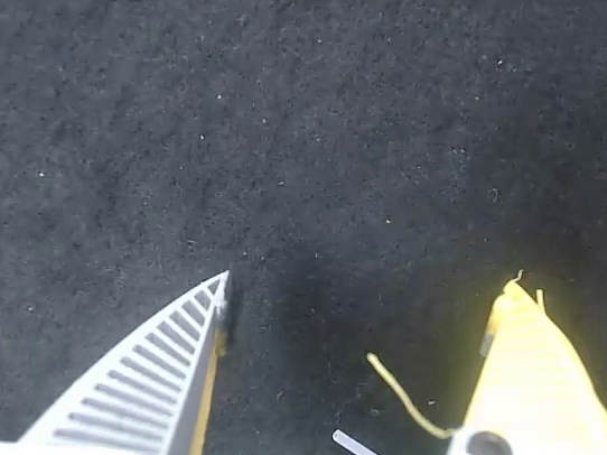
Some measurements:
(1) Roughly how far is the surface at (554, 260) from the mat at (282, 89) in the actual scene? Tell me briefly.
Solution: approx 3.9 in
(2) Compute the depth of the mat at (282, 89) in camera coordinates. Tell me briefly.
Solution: Roughly 5.9 in.
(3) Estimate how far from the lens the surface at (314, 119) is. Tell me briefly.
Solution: It's roughly 6.0 in from the lens.
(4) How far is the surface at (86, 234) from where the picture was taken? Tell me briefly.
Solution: Roughly 5.8 in from the viewpoint.
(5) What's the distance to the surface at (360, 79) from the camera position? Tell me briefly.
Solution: The depth is 6.0 in.
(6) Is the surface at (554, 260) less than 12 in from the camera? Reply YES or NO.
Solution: YES.
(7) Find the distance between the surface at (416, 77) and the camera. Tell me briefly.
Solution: Roughly 6.1 in from the viewpoint.
